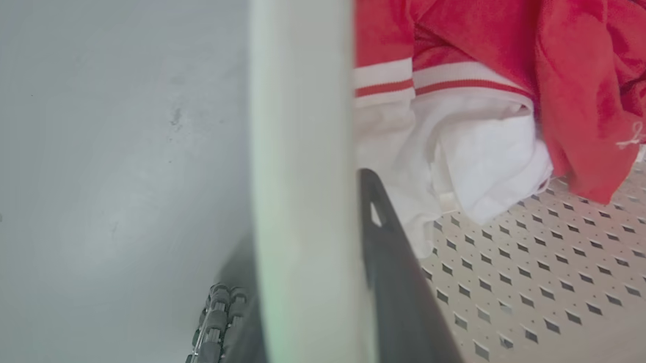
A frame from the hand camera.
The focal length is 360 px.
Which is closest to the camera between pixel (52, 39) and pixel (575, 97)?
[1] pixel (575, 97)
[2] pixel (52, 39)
[1] pixel (575, 97)
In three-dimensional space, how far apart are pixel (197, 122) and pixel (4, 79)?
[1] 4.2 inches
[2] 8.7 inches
[2] 8.7 inches
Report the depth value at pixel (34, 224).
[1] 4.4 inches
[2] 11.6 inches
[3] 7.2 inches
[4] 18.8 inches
[4] 18.8 inches
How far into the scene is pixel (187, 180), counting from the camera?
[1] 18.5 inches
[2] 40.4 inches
[1] 18.5 inches
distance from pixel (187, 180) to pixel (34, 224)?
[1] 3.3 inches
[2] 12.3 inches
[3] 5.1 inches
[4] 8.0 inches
[4] 8.0 inches
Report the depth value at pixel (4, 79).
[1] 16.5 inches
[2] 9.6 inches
[1] 16.5 inches
